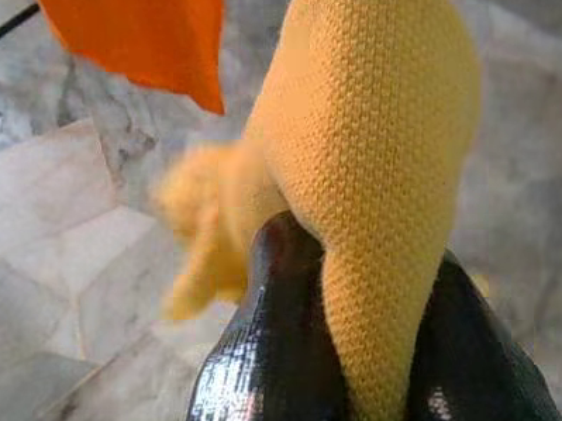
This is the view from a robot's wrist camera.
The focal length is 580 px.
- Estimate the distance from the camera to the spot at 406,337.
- Roughly 6.0 centimetres from the viewpoint.
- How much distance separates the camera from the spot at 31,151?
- That's 99.4 centimetres.
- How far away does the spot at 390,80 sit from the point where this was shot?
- Somewhere near 6.4 centimetres.
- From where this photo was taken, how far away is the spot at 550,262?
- 79.0 centimetres, roughly.
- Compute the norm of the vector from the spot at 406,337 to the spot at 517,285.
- ~79.0 centimetres
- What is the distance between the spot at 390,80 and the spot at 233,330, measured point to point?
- The distance is about 3.4 centimetres.
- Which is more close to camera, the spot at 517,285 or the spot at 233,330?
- the spot at 233,330
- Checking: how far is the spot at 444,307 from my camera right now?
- Approximately 6.4 centimetres.
